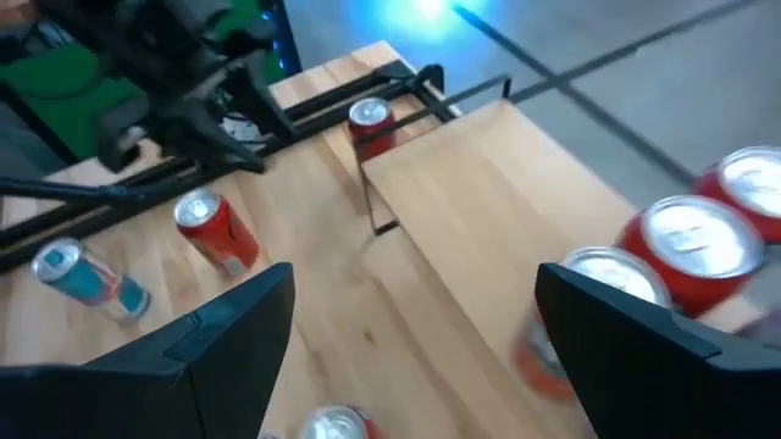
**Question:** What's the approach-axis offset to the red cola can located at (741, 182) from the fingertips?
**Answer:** about 0.135 m

